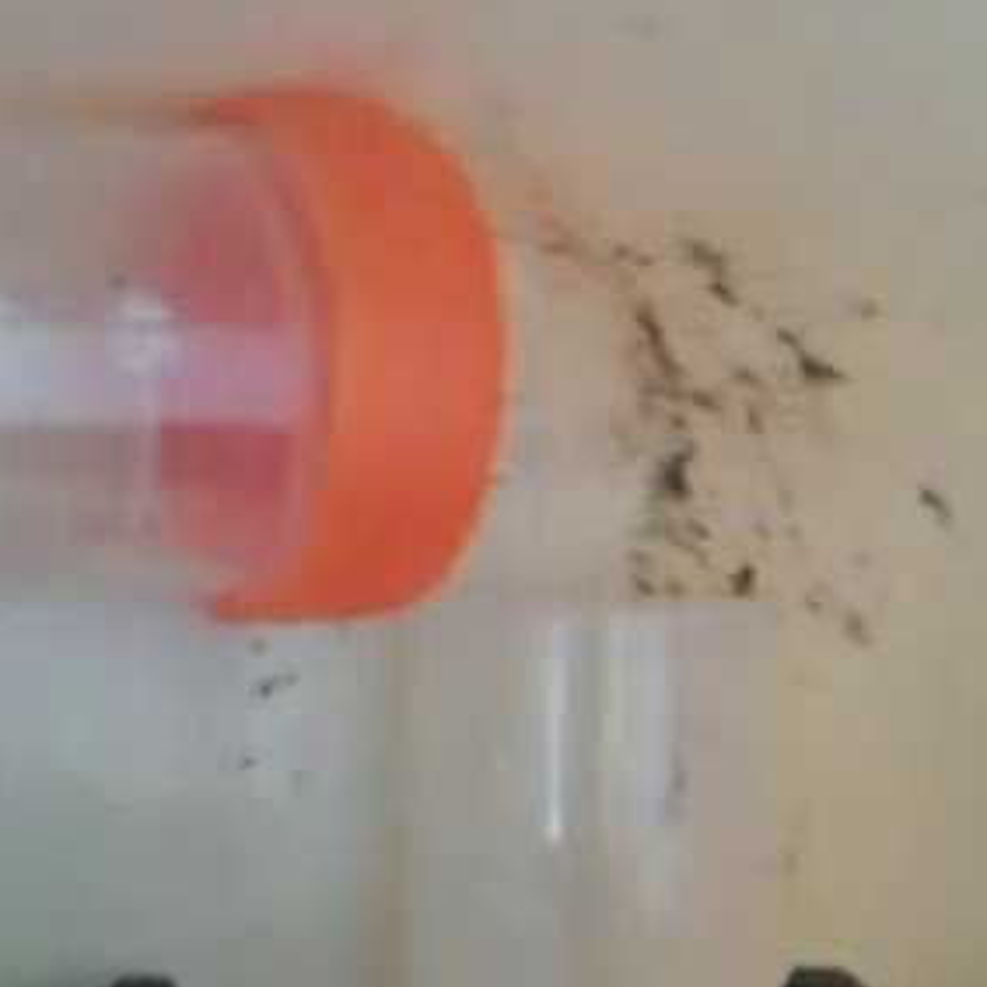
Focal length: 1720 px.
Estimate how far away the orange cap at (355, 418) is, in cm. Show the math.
True size ≈ 3.4 cm
Opposite edges: (351, 95), (359, 613)
Apparent size = √((359 − 351)² + (613 − 95)²) = 518 px
Distance = focal length × true size / apparent size = 1720 × 3.4 / 518 = 11.3 cm
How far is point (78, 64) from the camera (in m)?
0.109
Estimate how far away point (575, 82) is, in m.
0.111
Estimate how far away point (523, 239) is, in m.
0.130
